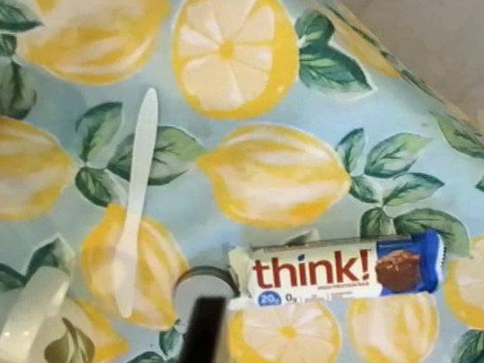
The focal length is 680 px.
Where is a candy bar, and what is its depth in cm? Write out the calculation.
Location: (366, 267)
Edge pixels: (238, 279), (443, 259)
Size in pixels = sqrt((443 - 238)^2 + (279 - 259)^2) = 206 px
Real size: about 13.1 cm
Distance from the camera = focal length * real size / size in pixels = 680 * 13.1 / 206 = 43.2 cm
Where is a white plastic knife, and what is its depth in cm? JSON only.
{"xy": [148, 111], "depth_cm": 40.1}
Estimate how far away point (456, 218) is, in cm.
42.9
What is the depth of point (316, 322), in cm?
46.2
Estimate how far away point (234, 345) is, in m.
0.47
